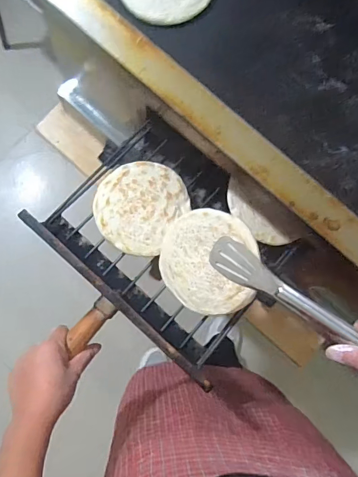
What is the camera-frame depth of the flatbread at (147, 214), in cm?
51.9
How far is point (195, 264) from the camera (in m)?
0.475
